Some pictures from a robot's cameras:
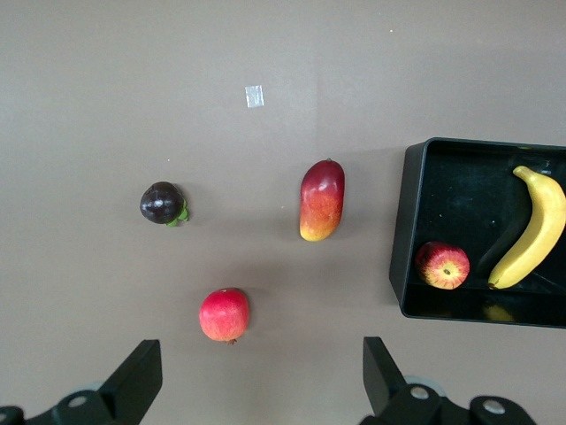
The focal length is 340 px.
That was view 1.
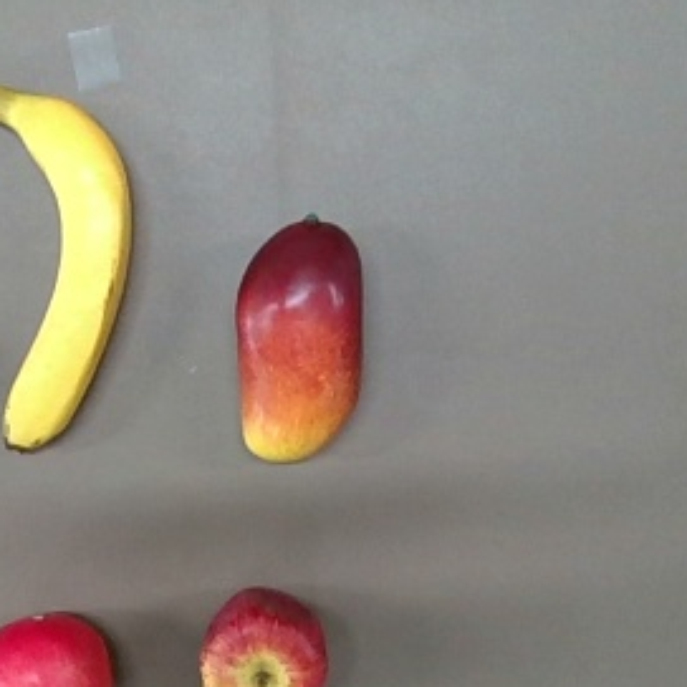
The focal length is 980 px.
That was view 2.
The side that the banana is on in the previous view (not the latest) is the right.
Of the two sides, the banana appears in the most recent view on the left.
